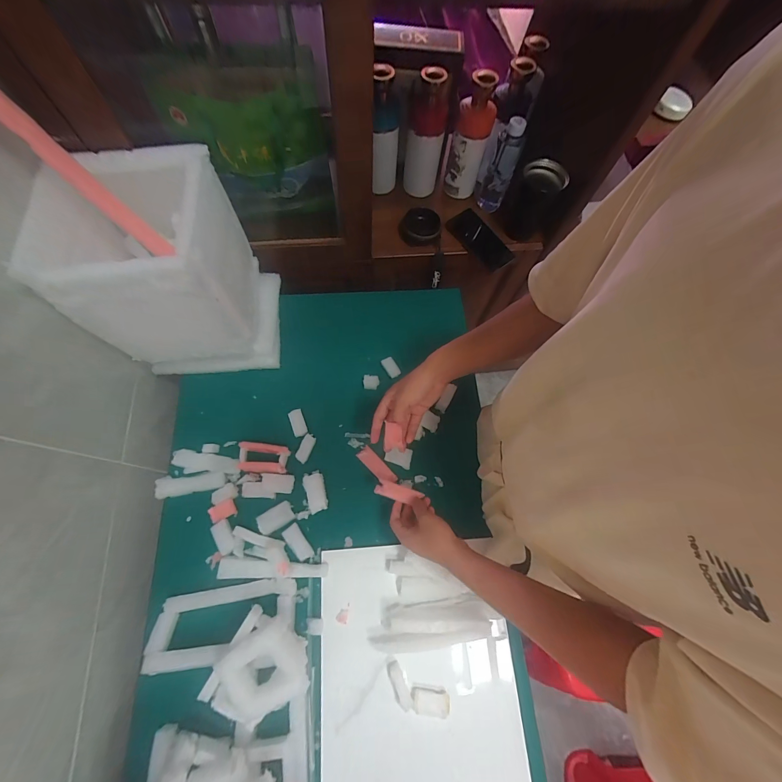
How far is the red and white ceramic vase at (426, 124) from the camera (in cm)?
68.6
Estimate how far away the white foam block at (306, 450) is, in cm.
62.6
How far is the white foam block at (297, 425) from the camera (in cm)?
64.6
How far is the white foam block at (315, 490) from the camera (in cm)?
60.4
